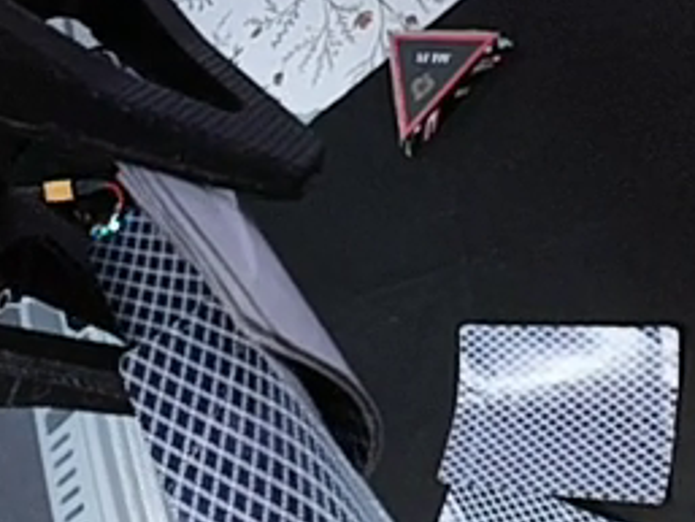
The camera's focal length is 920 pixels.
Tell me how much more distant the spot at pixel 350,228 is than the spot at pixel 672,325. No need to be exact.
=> 11 cm
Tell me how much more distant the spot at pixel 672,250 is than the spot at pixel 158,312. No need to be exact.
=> 16 cm
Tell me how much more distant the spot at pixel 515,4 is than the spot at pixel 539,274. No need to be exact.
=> 5 cm
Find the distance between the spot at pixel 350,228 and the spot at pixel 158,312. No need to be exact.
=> 27 cm
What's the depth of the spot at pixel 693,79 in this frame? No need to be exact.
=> 33 cm
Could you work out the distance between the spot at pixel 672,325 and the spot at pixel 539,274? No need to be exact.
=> 6 cm
